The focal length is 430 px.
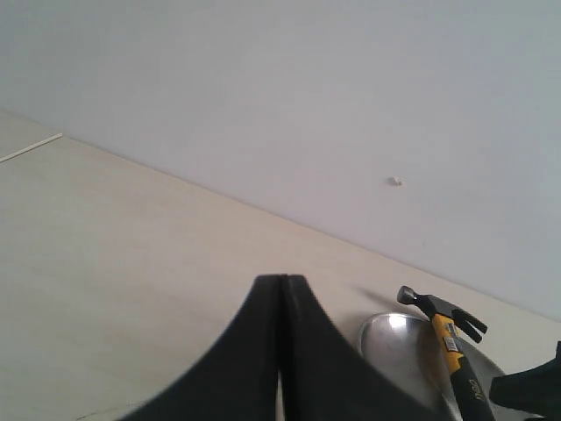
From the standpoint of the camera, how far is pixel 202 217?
2.020 feet

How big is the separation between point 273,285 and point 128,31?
611mm

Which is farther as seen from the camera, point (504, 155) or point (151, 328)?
point (504, 155)

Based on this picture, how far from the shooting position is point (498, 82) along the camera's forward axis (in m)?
0.580

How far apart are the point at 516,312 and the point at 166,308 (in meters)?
0.561

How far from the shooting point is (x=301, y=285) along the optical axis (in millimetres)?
109

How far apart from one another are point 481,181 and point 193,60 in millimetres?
455

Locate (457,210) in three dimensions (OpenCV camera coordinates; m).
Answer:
(0.271, 0.029, 0.660)

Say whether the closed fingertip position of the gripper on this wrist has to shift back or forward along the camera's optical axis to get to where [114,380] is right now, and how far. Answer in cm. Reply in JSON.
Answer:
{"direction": "forward", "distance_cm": 22.0}

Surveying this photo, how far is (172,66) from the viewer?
63.3 cm

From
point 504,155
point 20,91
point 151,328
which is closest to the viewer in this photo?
point 151,328

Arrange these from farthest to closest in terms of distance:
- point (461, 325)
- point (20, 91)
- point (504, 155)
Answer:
1. point (20, 91)
2. point (504, 155)
3. point (461, 325)

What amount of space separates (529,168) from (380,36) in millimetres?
285

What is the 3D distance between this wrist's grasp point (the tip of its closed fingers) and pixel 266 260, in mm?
459

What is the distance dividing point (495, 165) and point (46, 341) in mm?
589

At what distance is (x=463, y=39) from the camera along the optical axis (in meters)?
0.565

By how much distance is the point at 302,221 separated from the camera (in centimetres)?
70.4

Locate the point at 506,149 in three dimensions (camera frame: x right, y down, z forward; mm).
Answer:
(320, -58, 613)

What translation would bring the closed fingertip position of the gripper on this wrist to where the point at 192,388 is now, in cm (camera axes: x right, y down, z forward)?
(-1.5, -0.2, -5.3)

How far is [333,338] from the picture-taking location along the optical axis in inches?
3.30

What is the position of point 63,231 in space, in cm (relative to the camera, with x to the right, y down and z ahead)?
(-23.9, 4.5, 48.2)

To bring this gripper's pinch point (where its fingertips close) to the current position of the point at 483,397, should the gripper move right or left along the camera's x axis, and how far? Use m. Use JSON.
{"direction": "right", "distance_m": 0.191}

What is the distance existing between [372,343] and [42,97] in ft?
1.978

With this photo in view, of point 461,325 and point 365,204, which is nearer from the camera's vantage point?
point 461,325

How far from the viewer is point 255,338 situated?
3.26 inches

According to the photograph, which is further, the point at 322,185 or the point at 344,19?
the point at 322,185

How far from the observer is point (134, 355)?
1.207 ft
